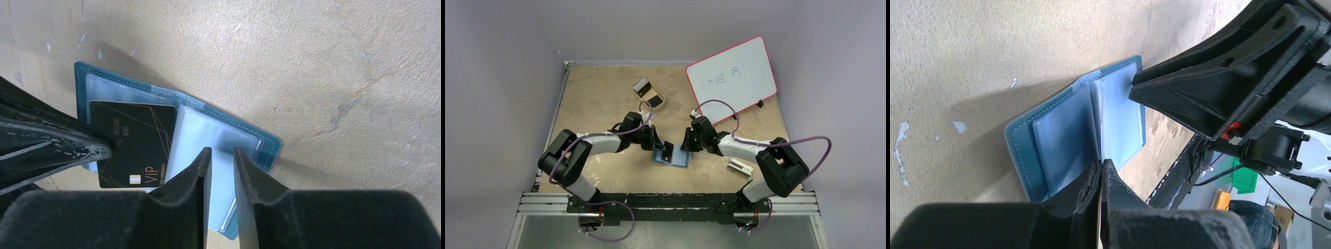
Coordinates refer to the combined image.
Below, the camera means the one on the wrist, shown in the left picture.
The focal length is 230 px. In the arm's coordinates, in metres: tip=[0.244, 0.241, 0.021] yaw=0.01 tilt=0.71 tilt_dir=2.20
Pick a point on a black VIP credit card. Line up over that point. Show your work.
Black VIP credit card: pixel (136, 142)
Going straight down, the gripper lands at: (226, 148)
Gap right in the image ≈ -0.067 m
Gap up in the image ≈ -0.002 m
Image right, in the arm's axes = (cos(yaw), sin(yaw)) = (cos(0.01), sin(0.01)) = (1.000, 0.010)
Image up, in the arm's axes = (-sin(yaw), cos(yaw)) = (-0.010, 1.000)
Move = gap right × image right + gap up × image up = -0.067 × (1.000, 0.010) + (-0.002) × (-0.010, 1.000) = (-0.067, -0.003) m
Target = tip + move = (0.244, 0.241) + (-0.067, -0.003) = (0.177, 0.238) m
Length of the move = √((-0.067)² + (-0.003)²) = 0.067 m
Lined up before moving (within 0.02 m)? 0.067 ≥ 0.02, so no
